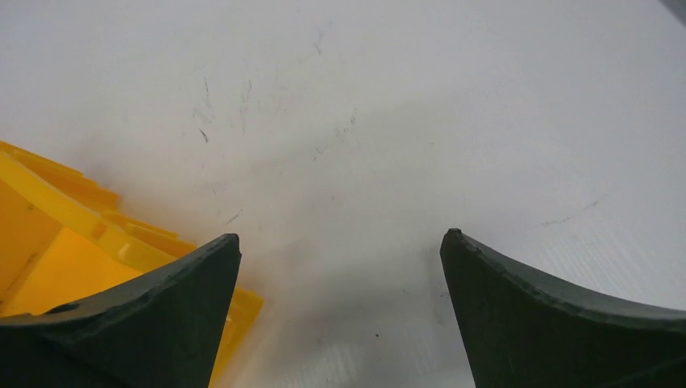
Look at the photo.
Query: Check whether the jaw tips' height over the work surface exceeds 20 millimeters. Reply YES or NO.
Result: YES
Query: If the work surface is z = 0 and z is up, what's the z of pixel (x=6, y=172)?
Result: 80 millimeters
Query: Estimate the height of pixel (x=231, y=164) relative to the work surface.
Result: 0 millimeters
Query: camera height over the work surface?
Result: 193 millimeters
